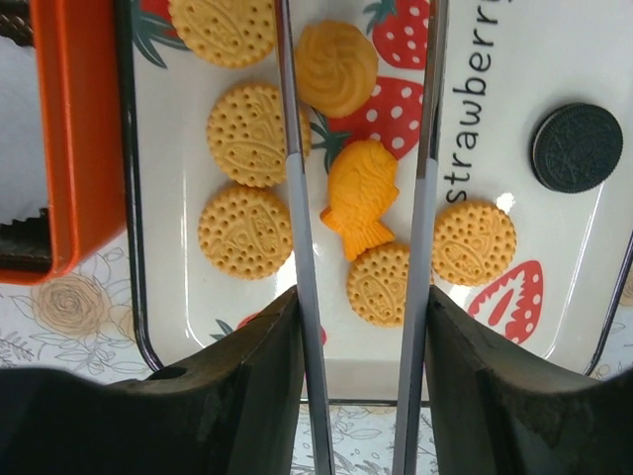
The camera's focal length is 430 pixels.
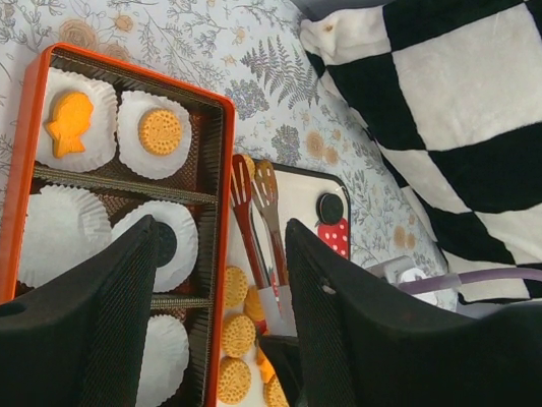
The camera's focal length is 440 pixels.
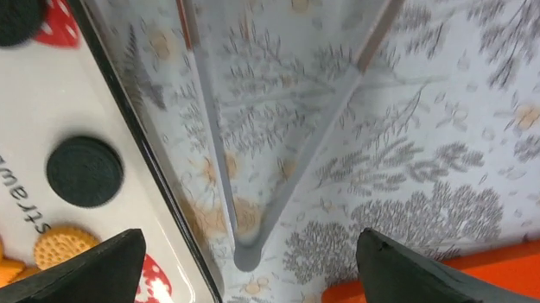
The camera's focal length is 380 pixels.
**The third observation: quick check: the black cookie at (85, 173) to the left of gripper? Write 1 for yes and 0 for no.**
1

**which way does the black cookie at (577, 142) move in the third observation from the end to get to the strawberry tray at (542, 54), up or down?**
Up.

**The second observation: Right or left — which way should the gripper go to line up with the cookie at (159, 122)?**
Left.

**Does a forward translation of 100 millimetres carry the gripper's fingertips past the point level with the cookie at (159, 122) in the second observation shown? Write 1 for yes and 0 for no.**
0

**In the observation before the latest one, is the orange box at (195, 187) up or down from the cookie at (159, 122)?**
Down.

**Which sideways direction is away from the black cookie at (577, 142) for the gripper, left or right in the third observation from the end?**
Left.

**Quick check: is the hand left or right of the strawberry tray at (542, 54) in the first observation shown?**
Left.

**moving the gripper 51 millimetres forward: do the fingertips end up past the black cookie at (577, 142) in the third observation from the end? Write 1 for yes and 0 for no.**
0

